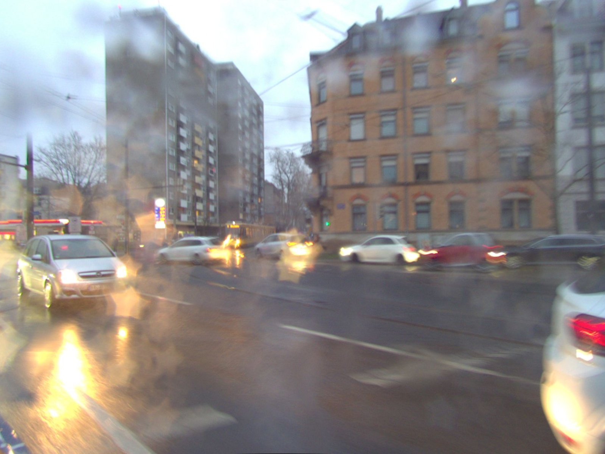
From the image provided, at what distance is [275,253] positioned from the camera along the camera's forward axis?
77.0 feet

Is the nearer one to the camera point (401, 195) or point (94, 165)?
point (401, 195)

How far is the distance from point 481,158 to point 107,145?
67.1 m

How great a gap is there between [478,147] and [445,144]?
2235 millimetres

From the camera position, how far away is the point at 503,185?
88.6 feet

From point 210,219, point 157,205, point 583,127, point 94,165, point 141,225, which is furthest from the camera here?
point 210,219

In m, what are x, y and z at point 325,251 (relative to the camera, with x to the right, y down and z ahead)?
(1.85, 1.93, 30.84)

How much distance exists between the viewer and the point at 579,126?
26.1 metres

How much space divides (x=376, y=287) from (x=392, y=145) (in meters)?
20.2

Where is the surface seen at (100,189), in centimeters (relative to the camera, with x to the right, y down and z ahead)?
(-2592, -461, 4708)

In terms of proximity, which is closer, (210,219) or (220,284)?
(220,284)

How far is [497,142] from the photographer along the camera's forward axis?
2718 cm

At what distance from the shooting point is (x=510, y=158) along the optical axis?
27.1 m

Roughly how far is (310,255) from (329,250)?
24.3ft

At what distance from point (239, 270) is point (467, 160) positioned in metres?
19.2

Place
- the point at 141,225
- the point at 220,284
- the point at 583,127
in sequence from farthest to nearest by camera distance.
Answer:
the point at 141,225 > the point at 583,127 > the point at 220,284

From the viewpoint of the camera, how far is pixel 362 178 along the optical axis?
34386mm

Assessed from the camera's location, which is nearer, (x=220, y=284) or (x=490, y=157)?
(x=220, y=284)

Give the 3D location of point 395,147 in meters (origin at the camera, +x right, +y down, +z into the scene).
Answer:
(6.99, -5.82, 28.79)

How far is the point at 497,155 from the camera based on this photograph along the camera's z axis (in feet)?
89.0

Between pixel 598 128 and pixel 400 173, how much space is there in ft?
41.8

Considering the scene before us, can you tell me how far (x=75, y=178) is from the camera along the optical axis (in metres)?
51.2

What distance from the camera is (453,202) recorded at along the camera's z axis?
27.9 m
